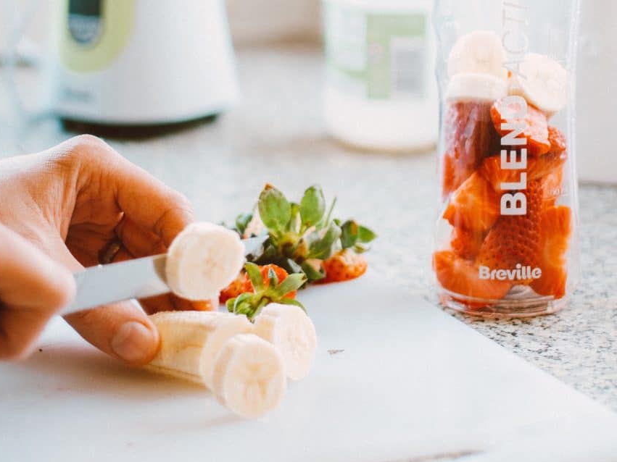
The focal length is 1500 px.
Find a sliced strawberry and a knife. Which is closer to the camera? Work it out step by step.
Sliced strawberry: at (515, 236), depth ≈ 68.6 cm
Knife: at (127, 280), depth ≈ 61.5 cm
Comparison: 61.5 < 68.6
Closer: knife
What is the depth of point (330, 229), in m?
0.735
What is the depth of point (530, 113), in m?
0.678
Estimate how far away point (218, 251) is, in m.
0.625
